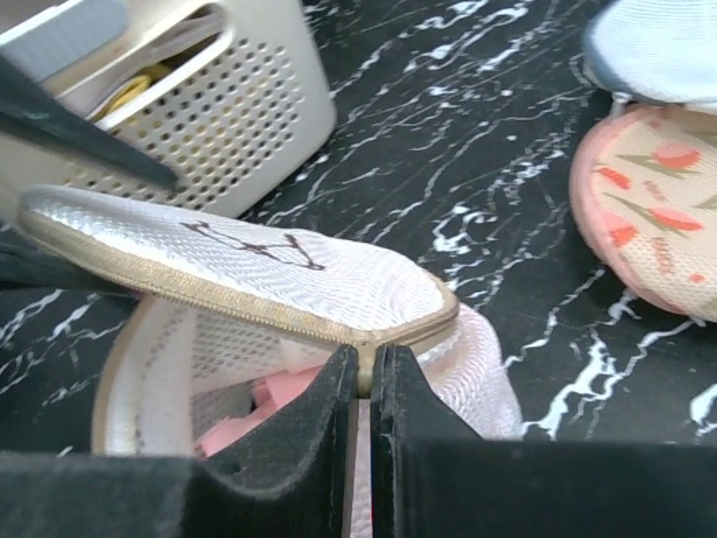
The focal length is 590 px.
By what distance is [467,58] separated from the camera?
1.614 feet

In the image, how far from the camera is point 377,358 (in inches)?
5.54

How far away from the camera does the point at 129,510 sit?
33 mm

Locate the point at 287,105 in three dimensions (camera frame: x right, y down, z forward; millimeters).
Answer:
(-48, -113, 418)

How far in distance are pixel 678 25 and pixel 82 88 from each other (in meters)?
0.380

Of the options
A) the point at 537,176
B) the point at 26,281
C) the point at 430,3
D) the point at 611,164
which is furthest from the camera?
the point at 430,3

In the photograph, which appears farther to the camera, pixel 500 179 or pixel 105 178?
pixel 500 179

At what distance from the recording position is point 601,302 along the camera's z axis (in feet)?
1.127

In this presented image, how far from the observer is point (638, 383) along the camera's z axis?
12.31 inches

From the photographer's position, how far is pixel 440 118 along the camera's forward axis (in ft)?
1.516

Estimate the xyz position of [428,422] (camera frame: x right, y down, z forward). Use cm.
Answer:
(1.1, 2.4, 9.3)

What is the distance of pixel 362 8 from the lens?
22.27 inches

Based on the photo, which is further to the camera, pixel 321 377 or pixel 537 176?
pixel 537 176

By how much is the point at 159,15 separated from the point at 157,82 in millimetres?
39

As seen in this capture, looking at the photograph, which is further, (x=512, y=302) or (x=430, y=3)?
(x=430, y=3)

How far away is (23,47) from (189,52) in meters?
0.094

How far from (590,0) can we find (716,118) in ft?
0.603

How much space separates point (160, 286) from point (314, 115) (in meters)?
0.319

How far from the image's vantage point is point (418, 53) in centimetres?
51.1

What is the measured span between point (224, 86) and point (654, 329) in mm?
296

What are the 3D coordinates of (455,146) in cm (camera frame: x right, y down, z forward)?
(7.3, -9.1, 44.2)

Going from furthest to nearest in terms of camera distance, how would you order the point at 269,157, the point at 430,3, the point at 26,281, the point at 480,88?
the point at 430,3 → the point at 480,88 → the point at 269,157 → the point at 26,281

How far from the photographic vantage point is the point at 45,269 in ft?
0.504
